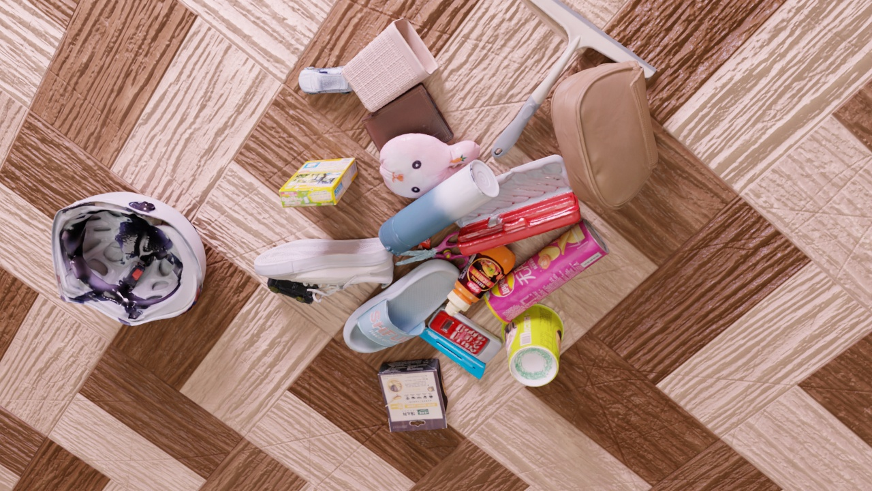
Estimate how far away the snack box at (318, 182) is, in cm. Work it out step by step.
Edge pixels: (280, 188), (351, 183)
Real size: about 11.3 cm
Size in pixels = sqrt((351 - 280)^2 + (188 - 183)^2) = 71 px
Focal length: about 630 px
Distance from the camera = focal length * real size / size in pixels = 630 * 11.3 / 71 = 100.3 cm
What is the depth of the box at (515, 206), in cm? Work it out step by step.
Edge pixels: (455, 244), (579, 206)
Real size: about 20.5 cm
Size in pixels = sqrt((579 - 455)^2 + (244 - 206)^2) = 130 px
Distance from the camera = focal length * real size / size in pixels = 630 * 20.5 / 130 = 99.3 cm
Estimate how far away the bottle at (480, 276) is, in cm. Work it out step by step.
Edge pixels: (445, 309), (510, 250)
Real size: about 14.8 cm
Size in pixels = sqrt((510 - 445)^2 + (309 - 250)^2) = 88 px
Distance from the camera = focal length * real size / size in pixels = 630 * 14.8 / 88 = 106.0 cm
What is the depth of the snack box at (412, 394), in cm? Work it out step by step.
Edge pixels: (412, 359), (412, 430)
Real size: about 13.4 cm
Size in pixels = 430 - 359 = 71 px
Distance from the camera = focal length * real size / size in pixels = 630 * 13.4 / 71 = 118.9 cm
